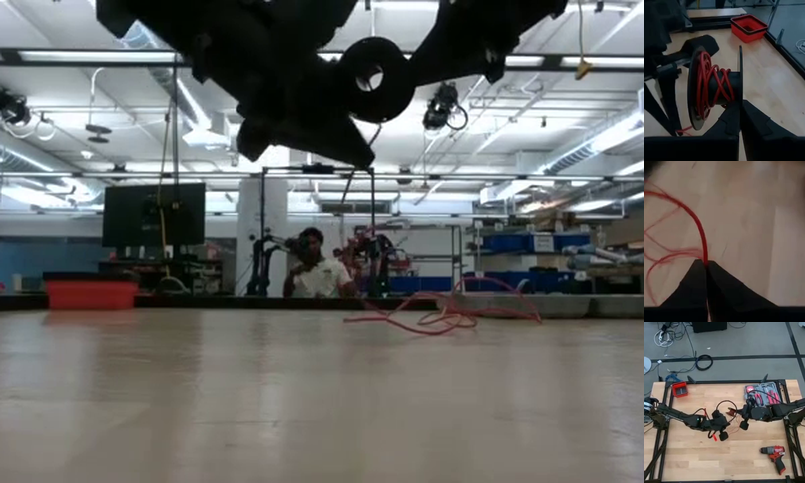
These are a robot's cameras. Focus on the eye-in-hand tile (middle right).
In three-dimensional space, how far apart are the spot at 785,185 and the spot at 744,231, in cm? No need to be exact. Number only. 15
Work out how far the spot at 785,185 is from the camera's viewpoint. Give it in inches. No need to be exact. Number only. 15
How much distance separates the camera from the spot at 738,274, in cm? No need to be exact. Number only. 26
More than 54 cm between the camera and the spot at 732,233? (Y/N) N
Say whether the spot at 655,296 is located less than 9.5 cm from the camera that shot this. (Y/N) N
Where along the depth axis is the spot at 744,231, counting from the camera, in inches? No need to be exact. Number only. 12
